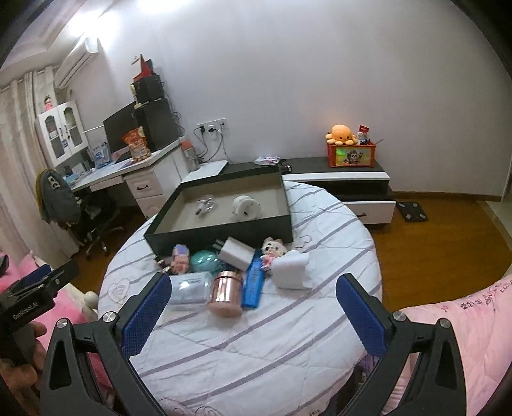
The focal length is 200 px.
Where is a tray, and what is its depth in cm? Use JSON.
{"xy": [221, 229], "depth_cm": 31.9}
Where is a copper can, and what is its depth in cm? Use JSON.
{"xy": [225, 293], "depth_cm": 24.4}
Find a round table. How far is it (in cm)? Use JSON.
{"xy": [256, 345], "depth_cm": 20.8}
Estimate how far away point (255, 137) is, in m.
1.415
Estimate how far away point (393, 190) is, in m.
1.405
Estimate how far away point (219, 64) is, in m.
1.083
